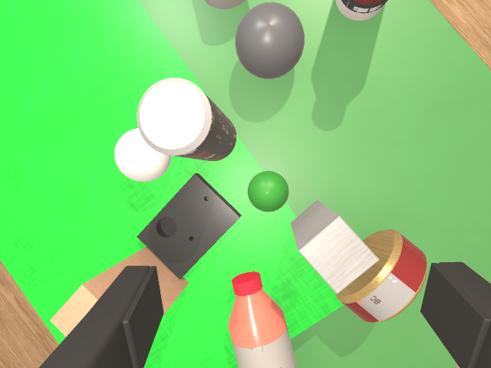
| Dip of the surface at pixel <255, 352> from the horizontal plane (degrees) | 6 |
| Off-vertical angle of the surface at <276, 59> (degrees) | 40 |
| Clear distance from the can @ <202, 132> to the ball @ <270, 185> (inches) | 1.5 |
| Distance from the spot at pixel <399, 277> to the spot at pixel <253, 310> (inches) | 5.3 |
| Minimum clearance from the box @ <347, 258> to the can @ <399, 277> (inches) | 0.9 |
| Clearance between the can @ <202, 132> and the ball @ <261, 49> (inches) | 1.9 |
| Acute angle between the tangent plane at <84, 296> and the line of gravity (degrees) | 90 |
